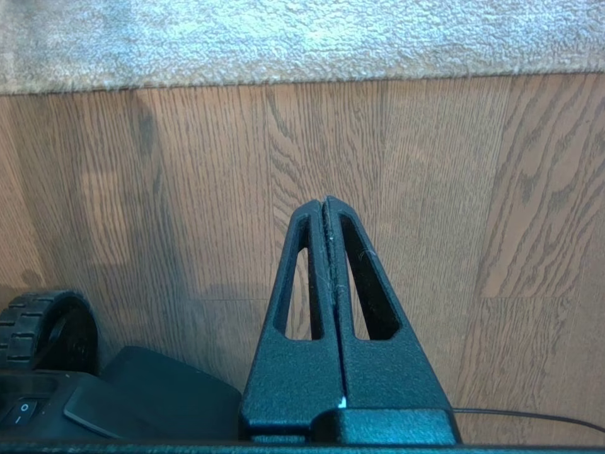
Q1. I'd like the distance from the camera to pixel x=72, y=260.
A1. About 20 inches

Q2. Tell me how far into the scene pixel x=133, y=24 sits, measured from the camera.
A2. About 16 inches

Q3. Determine whether pixel x=388, y=194 is located at a distance greater than 30 inches from the camera.
A3. No

Q4. depth from camera for pixel x=544, y=377
A4. About 23 inches

Q5. Quick check: how far is pixel x=177, y=320 from pixel x=72, y=260?
A5. About 6 inches

Q6. Depth of pixel x=261, y=168 from the viewer?
A6. About 18 inches

Q7. What's the distance to pixel x=513, y=246 from the camera position?
A7. About 19 inches

Q8. Compute the depth of pixel x=177, y=320 in camera coordinates.
A8. About 22 inches

